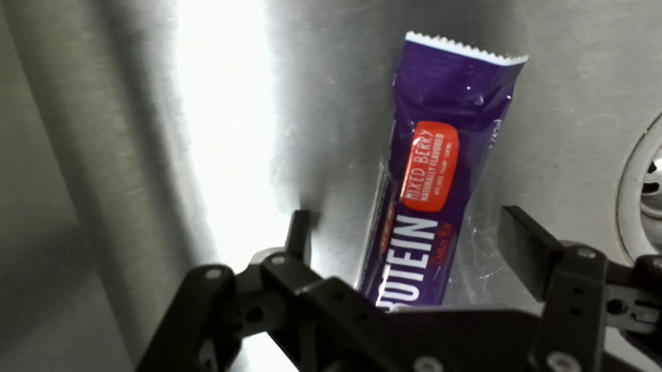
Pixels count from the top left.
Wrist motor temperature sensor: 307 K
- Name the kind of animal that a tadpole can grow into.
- A frog or toad
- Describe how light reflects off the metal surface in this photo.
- A bright white streak of glare runs down the left part of the metal.
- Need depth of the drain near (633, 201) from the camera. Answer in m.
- 0.177m
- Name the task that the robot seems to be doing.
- Picking up a wrapped protein bar
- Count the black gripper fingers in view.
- There are two black gripper fingers.
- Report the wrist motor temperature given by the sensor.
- The wrist motor temperature is 307 K.
